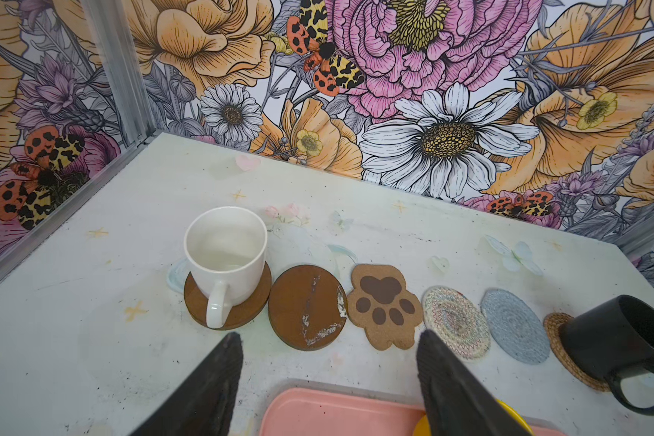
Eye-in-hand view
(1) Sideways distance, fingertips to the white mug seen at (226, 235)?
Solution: 12.4cm left
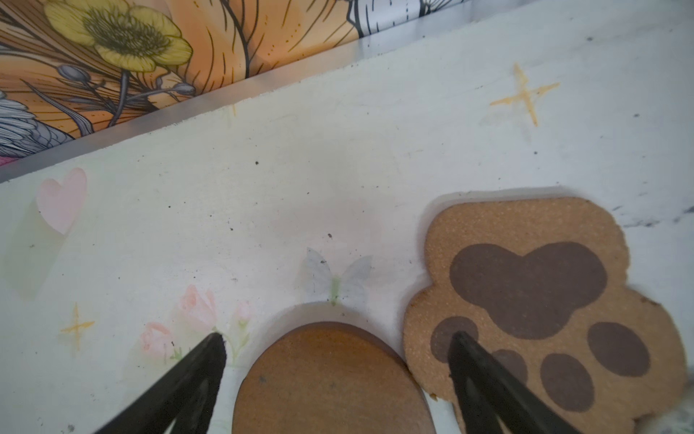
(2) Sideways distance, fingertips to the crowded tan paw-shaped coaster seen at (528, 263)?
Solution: 9.8cm right
